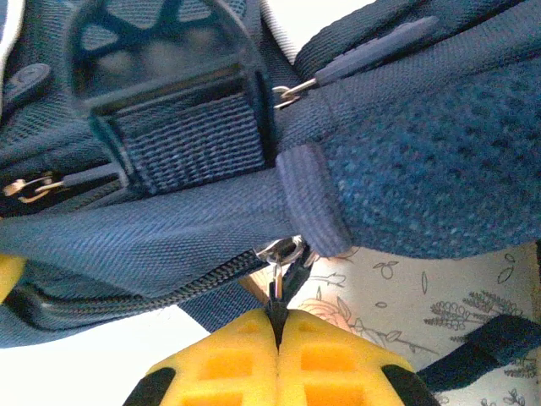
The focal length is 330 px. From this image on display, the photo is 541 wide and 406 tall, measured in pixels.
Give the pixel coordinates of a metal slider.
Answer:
(286, 250)

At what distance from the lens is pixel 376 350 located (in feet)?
0.22

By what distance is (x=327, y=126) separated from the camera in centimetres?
7.6

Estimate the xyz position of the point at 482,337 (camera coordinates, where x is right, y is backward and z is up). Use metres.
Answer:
(0.076, -0.119, -0.049)

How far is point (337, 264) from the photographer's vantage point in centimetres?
14.3

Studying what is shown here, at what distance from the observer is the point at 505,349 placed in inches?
4.49

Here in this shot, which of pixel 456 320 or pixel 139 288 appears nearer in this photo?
pixel 139 288

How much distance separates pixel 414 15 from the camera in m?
0.09

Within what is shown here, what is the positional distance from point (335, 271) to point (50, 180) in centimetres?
11.0

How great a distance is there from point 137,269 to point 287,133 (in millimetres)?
45

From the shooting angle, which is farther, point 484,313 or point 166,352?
point 166,352

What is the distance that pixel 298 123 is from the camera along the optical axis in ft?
0.26

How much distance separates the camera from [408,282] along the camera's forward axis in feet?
0.43

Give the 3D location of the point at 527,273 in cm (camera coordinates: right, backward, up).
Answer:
(9.5, -12.1, -2.6)

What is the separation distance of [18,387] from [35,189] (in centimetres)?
13.8

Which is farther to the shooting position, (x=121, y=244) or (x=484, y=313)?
(x=484, y=313)

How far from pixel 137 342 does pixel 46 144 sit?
106mm

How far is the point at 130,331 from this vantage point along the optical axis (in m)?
0.16
